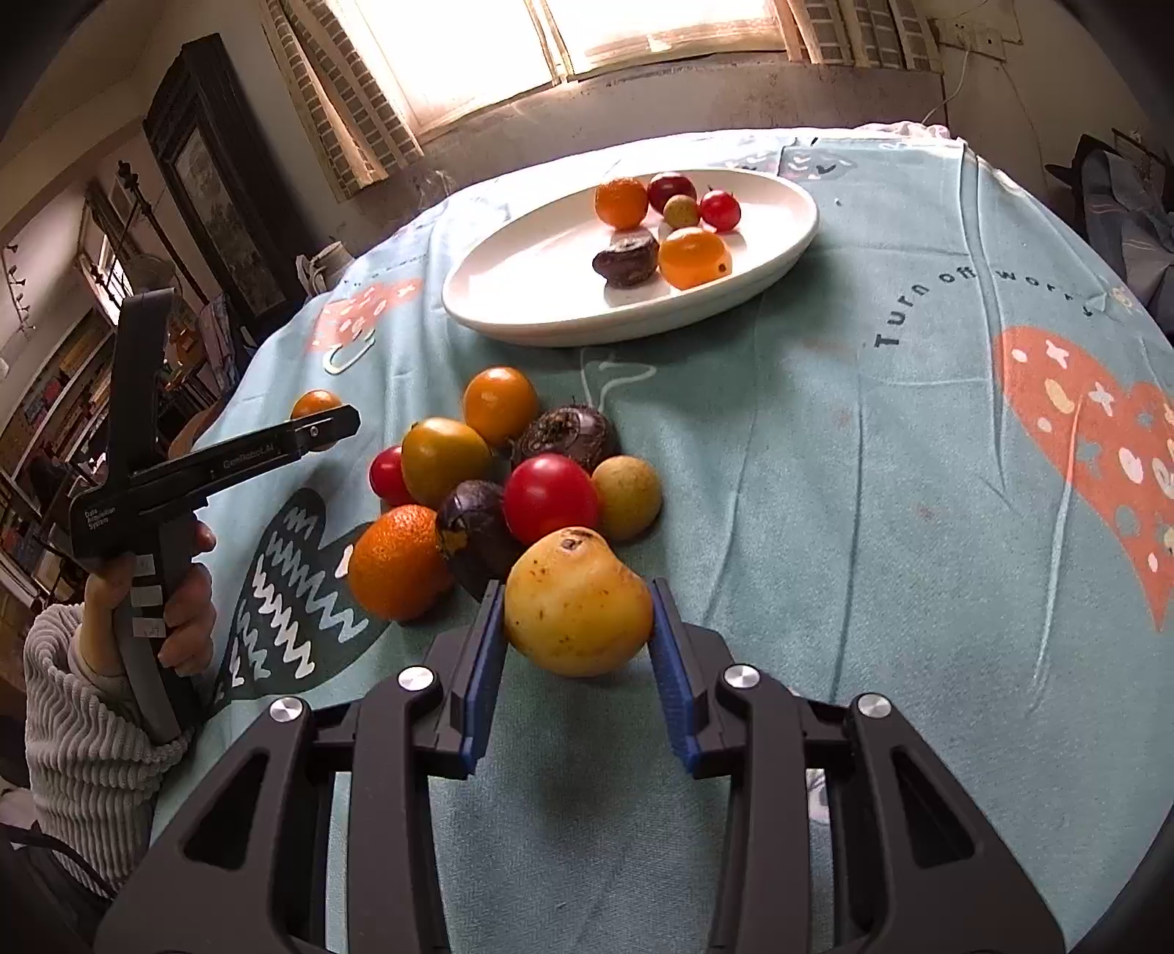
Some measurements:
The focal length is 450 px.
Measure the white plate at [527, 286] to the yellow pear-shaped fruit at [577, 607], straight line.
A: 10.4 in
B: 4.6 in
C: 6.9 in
A
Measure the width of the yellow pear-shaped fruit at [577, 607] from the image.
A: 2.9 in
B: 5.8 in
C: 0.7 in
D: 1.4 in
D
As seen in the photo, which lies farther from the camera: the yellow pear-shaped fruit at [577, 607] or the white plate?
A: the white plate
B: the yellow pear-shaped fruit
A
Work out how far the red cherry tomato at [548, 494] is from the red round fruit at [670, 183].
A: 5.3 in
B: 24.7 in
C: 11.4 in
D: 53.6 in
C
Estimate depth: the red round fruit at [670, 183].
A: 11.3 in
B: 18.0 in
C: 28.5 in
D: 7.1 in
A
